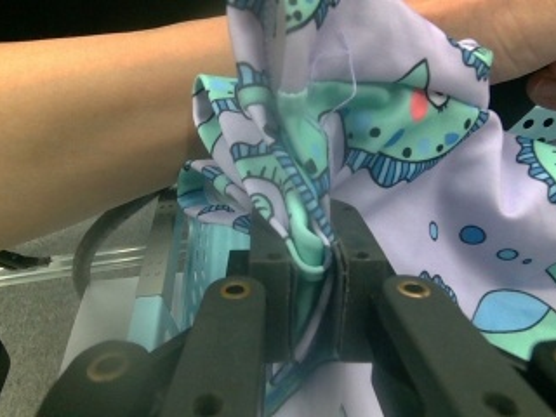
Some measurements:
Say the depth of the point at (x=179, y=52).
The picture puts the point at (x=179, y=52) at a depth of 150 mm.
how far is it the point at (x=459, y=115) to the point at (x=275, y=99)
The point at (x=459, y=115) and the point at (x=275, y=99) are 60 mm apart.
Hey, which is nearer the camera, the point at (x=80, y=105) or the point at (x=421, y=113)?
Of the point at (x=80, y=105) and the point at (x=421, y=113), the one in front from the camera's view is the point at (x=421, y=113).
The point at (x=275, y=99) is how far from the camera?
The picture puts the point at (x=275, y=99) at a depth of 88 mm.
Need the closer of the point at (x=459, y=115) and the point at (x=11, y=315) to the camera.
Comparing the point at (x=459, y=115) with the point at (x=11, y=315), the nearer to the camera is the point at (x=459, y=115).
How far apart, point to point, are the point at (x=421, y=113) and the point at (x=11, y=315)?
The point at (x=421, y=113) and the point at (x=11, y=315) are 1239 mm apart.
